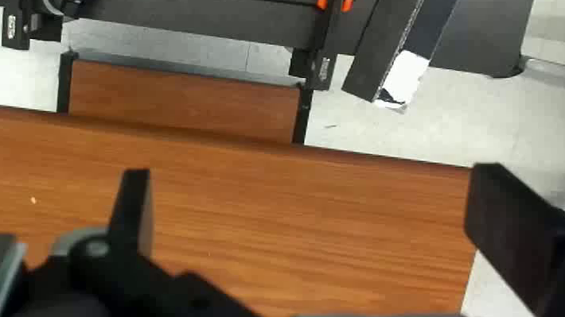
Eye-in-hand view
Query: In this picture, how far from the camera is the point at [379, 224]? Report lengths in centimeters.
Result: The camera is separated from the point at [379, 224] by 54.8 cm.
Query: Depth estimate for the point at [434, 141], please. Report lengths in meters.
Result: Relative to the camera, the point at [434, 141] sits at a depth of 1.341 m.
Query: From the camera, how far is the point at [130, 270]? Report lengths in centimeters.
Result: The estimated depth of the point at [130, 270] from the camera is 10.5 cm.
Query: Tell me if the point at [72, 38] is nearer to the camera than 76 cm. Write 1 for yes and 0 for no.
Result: 0
